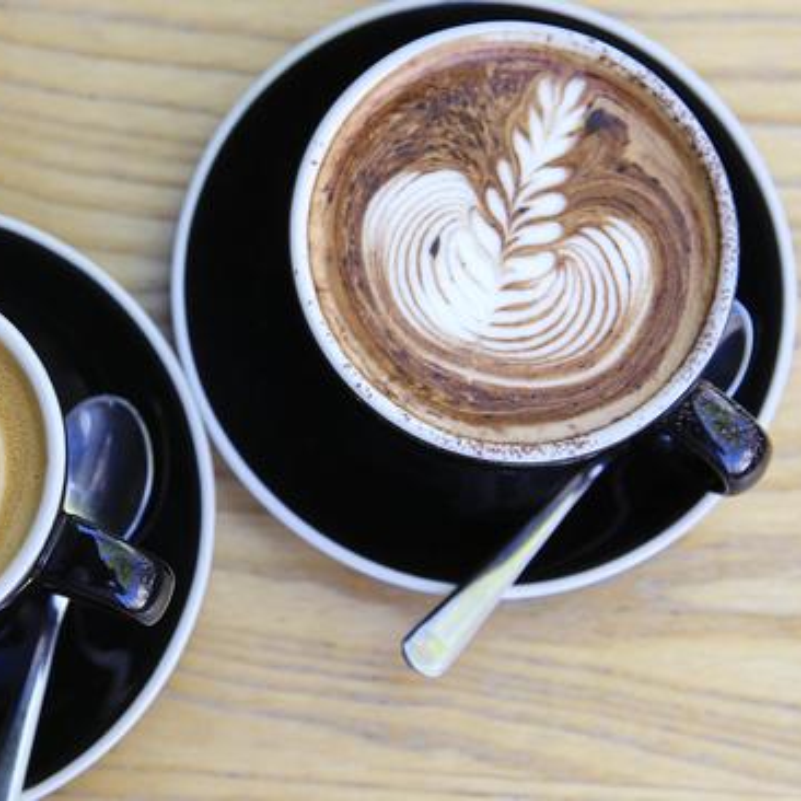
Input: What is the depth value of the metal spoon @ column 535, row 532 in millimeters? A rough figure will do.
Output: approximately 489 millimeters
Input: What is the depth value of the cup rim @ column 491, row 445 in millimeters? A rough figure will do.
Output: approximately 472 millimeters
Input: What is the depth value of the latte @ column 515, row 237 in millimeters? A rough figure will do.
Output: approximately 492 millimeters
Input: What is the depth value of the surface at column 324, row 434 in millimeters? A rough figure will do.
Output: approximately 505 millimeters
